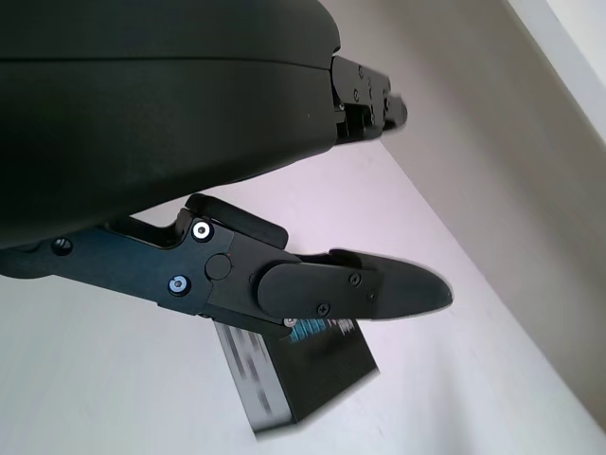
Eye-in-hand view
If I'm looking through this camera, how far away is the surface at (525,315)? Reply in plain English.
Roughly 488mm.
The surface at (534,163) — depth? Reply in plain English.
Around 413mm.
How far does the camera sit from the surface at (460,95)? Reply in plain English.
Somewhere near 421mm.
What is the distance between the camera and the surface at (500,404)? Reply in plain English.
It's 344mm away.
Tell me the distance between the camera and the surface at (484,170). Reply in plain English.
Its depth is about 443mm.
